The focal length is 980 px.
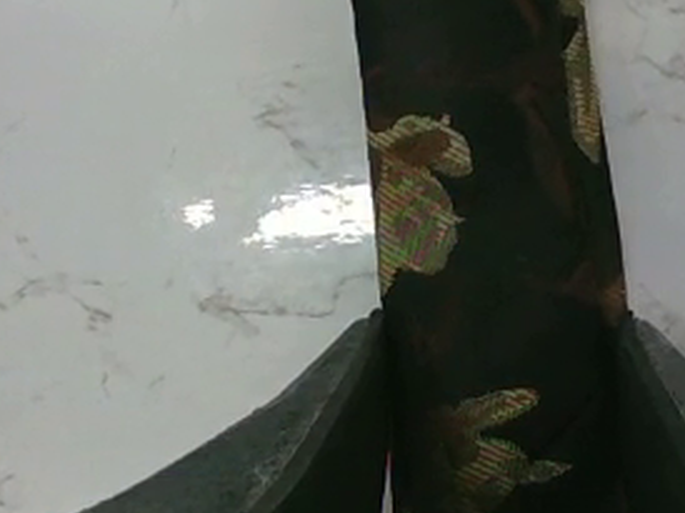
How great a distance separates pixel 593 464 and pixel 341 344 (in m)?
0.040

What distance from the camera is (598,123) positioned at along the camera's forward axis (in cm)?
15.1

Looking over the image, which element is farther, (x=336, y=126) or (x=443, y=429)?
(x=336, y=126)

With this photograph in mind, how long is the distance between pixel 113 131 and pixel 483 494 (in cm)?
8.4

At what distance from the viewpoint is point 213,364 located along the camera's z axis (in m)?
0.161

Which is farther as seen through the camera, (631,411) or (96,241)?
(96,241)

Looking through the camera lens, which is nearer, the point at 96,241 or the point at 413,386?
the point at 413,386

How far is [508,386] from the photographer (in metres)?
0.138

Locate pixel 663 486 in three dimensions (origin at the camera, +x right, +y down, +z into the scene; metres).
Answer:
(0.033, 0.024, 0.098)

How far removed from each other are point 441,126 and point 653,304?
0.146 feet

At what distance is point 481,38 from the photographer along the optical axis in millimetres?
141

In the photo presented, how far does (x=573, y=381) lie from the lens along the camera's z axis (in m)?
0.139

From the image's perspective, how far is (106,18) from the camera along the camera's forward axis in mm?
169

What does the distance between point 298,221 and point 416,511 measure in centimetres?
5.0

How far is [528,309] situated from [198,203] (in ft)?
0.189

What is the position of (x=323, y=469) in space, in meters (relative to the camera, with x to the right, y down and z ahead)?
(-0.002, 0.021, 0.099)

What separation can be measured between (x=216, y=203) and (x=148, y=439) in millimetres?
38

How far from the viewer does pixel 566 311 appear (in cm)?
13.9

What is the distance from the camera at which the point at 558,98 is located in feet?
0.475

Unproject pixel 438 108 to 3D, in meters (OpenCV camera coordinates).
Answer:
(0.014, -0.021, 0.141)

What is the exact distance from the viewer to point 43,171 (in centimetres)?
16.9
